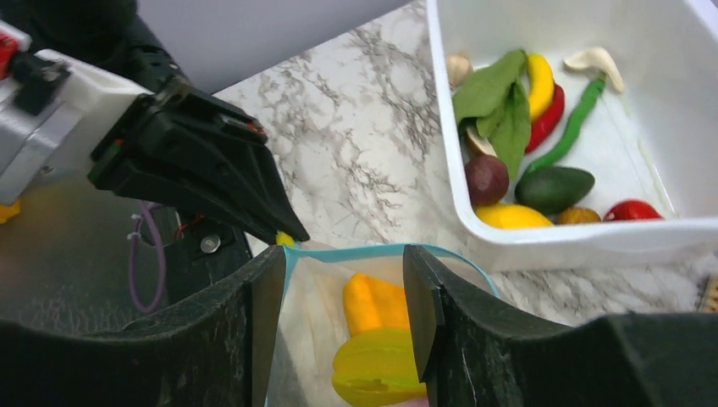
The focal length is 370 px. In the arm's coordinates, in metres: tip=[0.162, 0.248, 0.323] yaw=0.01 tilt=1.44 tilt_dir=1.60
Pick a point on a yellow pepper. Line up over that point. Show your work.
Yellow pepper: pixel (375, 298)
Where the gripper would land: (387, 343)
Gap right in the image ≈ -0.010 m
Gap up in the image ≈ 0.041 m
Image right, in the arm's axes = (cos(yaw), sin(yaw)) = (cos(0.01), sin(0.01)) = (1.000, 0.010)
Image up, in the arm's axes = (-sin(yaw), cos(yaw)) = (-0.010, 1.000)
Move = gap right × image right + gap up × image up = -0.010 × (1.000, 0.010) + 0.041 × (-0.010, 1.000) = (-0.010, 0.041) m
Goal = tip + move = (0.162, 0.248) + (-0.010, 0.041) = (0.152, 0.289) m
Length of the move = √((-0.010)² + 0.041²) = 0.042 m
Lined up before the move (within 0.02 m)? 0.042 ≥ 0.02, so no
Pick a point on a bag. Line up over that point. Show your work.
Bag: pixel (312, 332)
Where the gripper would land: (387, 343)
Gap right in the image ≈ -0.104 m
Gap up in the image ≈ 0.047 m
Image right, in the arm's axes = (cos(yaw), sin(yaw)) = (cos(0.01), sin(0.01)) = (1.000, 0.010)
Image up, in the arm's axes = (-sin(yaw), cos(yaw)) = (-0.010, 1.000)
Move = gap right × image right + gap up × image up = -0.104 × (1.000, 0.010) + 0.047 × (-0.010, 1.000) = (-0.104, 0.046) m
Goal = tip + move = (0.162, 0.248) + (-0.104, 0.046) = (0.058, 0.294) m
Length of the move = √((-0.104)² + 0.046²) = 0.114 m
Lined up before the move (within 0.02 m)? 0.114 ≥ 0.02, so no
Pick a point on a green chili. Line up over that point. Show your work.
Green chili: pixel (549, 158)
Where the gripper would land: (387, 343)
Gap right in the image ≈ 0.221 m
Gap up in the image ≈ 0.248 m
Image right, in the arm's axes = (cos(yaw), sin(yaw)) = (cos(0.01), sin(0.01)) = (1.000, 0.010)
Image up, in the arm's axes = (-sin(yaw), cos(yaw)) = (-0.010, 1.000)
Move = gap right × image right + gap up × image up = 0.221 × (1.000, 0.010) + 0.248 × (-0.010, 1.000) = (0.219, 0.250) m
Goal = tip + move = (0.162, 0.248) + (0.219, 0.250) = (0.381, 0.498) m
Length of the move = √(0.219² + 0.250²) = 0.332 m
Lined up before the move (within 0.02 m)? 0.332 ≥ 0.02, so no
